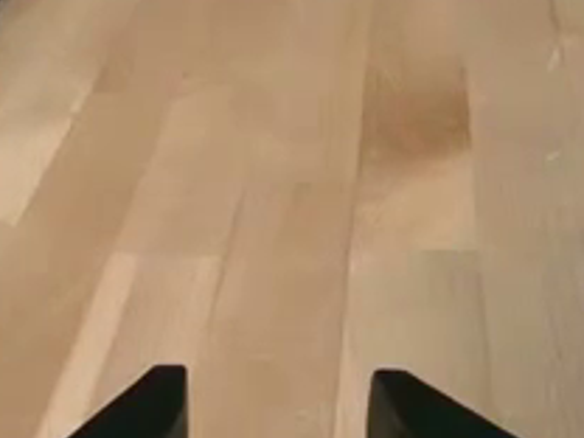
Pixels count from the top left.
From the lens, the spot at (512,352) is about 0.296 metres away.
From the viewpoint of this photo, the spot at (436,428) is 0.089 metres away.
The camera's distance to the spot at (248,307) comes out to 0.319 metres.
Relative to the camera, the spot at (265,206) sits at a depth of 0.367 metres.
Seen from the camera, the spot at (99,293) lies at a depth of 0.330 metres.
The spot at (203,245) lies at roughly 0.349 metres from the camera.
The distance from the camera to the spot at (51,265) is 0.345 metres.
